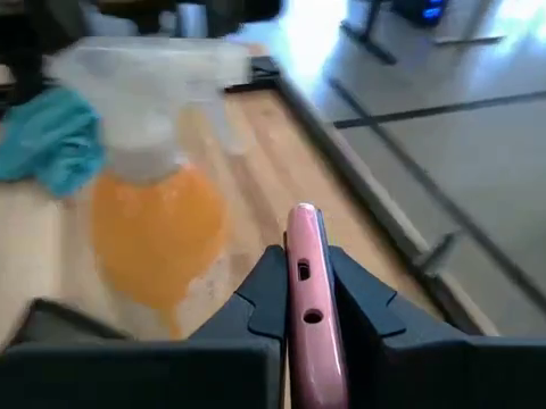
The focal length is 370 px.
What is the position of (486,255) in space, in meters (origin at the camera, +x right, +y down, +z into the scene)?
(0.832, 0.197, 1.423)

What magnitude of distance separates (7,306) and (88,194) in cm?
14.5

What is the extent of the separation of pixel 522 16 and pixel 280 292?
4.46m

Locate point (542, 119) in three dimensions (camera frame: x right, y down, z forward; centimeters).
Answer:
(159.5, -50.3, 215.1)

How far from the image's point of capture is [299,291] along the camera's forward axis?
8.0cm

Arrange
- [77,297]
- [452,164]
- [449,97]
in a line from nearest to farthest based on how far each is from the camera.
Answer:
[77,297] → [452,164] → [449,97]

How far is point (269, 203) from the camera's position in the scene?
44.3cm

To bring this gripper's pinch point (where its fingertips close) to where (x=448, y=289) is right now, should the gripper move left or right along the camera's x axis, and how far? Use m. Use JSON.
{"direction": "right", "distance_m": 0.158}

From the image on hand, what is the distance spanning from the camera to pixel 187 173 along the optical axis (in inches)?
7.66

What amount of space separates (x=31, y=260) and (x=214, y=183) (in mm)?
209

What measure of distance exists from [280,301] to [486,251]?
1610 mm

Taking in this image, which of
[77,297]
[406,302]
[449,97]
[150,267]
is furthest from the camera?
[449,97]

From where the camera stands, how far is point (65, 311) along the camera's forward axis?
279mm

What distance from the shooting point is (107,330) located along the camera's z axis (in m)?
0.27

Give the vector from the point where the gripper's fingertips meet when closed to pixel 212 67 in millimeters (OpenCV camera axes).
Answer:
(-36, -73, 37)

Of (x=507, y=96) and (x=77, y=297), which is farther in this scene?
(x=507, y=96)

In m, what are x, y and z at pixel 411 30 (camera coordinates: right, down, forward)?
(1.134, -1.433, 2.996)

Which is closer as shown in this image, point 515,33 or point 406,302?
point 406,302

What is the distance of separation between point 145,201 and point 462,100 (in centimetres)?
248.6

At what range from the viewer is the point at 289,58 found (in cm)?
245.4

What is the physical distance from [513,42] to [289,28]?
6.077 feet

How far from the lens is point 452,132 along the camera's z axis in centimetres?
199.2

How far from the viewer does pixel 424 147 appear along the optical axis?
1.88 metres

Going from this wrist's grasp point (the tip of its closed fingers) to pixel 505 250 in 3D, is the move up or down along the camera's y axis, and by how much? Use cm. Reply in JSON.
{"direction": "down", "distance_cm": 16.4}

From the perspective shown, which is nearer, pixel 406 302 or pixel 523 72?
pixel 406 302

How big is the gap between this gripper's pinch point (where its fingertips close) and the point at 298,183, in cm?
36.7

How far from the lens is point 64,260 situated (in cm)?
36.8
